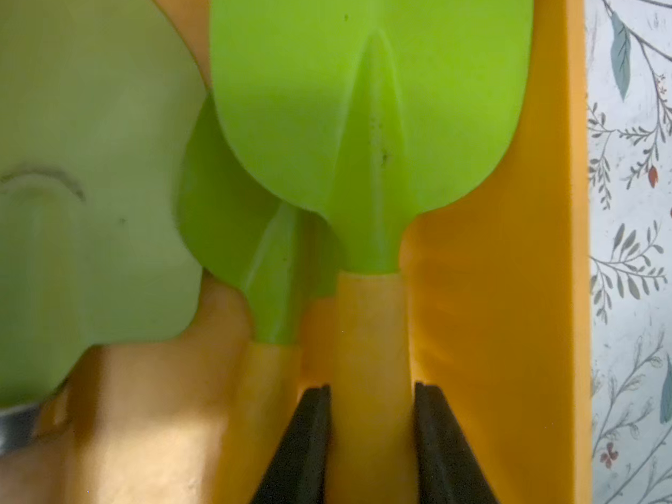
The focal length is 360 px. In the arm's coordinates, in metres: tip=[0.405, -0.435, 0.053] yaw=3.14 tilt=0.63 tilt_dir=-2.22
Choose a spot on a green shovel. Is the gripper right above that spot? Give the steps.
Green shovel: at (371, 47)
Going straight down, the gripper lands at: (366, 404)
Offset right in the picture: about -0.005 m
Offset up in the picture: about 0.082 m
Picture right, in the arm's axes = (cos(yaw), sin(yaw)) = (cos(3.14), sin(3.14)) = (-1.000, 0.002)
Picture up, in the arm's axes = (-sin(yaw), cos(yaw)) = (-0.002, -1.000)
Move = offset right * picture right + offset up * picture up = -0.005 * (-1.000, 0.002) + 0.082 * (-0.002, -1.000) = (0.005, -0.082) m
Goal = tip + move = (0.405, -0.435) + (0.005, -0.082) = (0.410, -0.517) m
Length of the move = sqrt(0.005^2 + (-0.082)^2) = 0.082 m
Lined up (within 0.02 m)? 0.082 >= 0.02, so no
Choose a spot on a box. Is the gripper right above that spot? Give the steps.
Box: at (549, 269)
Going straight down, the gripper lands at: (366, 404)
Offset right in the picture: about 0.033 m
Offset up in the picture: about 0.035 m
Picture right, in the arm's axes = (cos(yaw), sin(yaw)) = (cos(3.14), sin(3.14)) = (-1.000, 0.002)
Picture up, in the arm's axes = (-sin(yaw), cos(yaw)) = (-0.002, -1.000)
Move = offset right * picture right + offset up * picture up = 0.033 * (-1.000, 0.002) + 0.035 * (-0.002, -1.000) = (-0.033, -0.035) m
Goal = tip + move = (0.405, -0.435) + (-0.033, -0.035) = (0.372, -0.470) m
Length of the move = sqrt((-0.033)^2 + (-0.035)^2) = 0.048 m
Lined up (within 0.02 m)? 0.048 >= 0.02, so no
